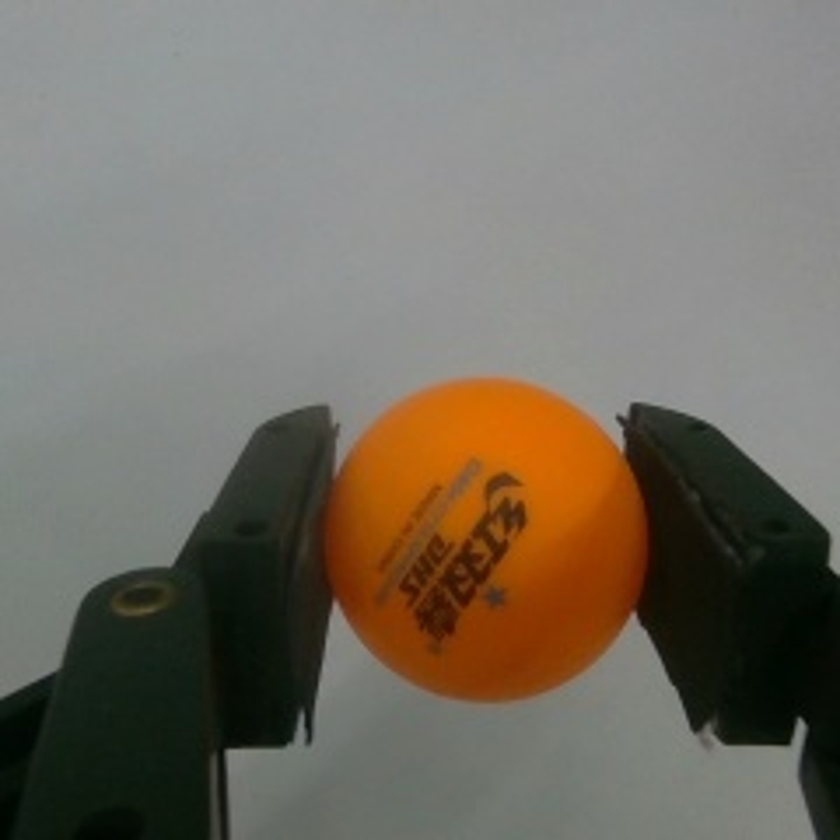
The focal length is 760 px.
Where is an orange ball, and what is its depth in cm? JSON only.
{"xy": [484, 523], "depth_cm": 8.0}
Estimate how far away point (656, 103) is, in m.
0.308
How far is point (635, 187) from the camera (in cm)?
28.1
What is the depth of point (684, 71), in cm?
32.3
